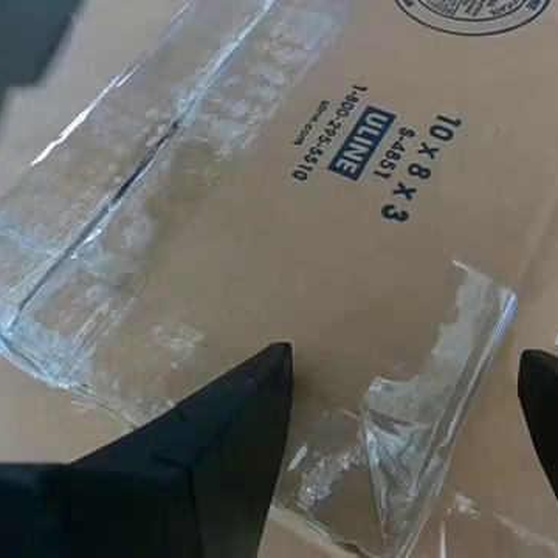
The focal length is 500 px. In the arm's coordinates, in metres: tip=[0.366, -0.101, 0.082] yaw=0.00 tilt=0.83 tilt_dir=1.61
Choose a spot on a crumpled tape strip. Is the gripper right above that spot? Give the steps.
Crumpled tape strip: pixel (445, 357)
Spot straight below the gripper: (394, 372)
Offset right in the image ≈ 0.012 m
Offset up in the image ≈ 0.003 m
Image right, in the arm's axes = (cos(yaw), sin(yaw)) = (cos(0.00), sin(0.00)) = (1.000, 0.000)
Image up, in the arm's axes = (-sin(yaw), cos(yaw)) = (0.000, 1.000)
Move = offset right × image right + offset up × image up = 0.012 × (1.000, 0.000) + 0.003 × (0.000, 1.000) = (0.012, 0.003) m
Goal = tip + move = (0.366, -0.101) + (0.012, 0.003) = (0.378, -0.098) m
Length of the move = √(0.012² + 0.003²) = 0.012 m
Lined up (within 0.02 m)? 0.012 < 0.02, so yes
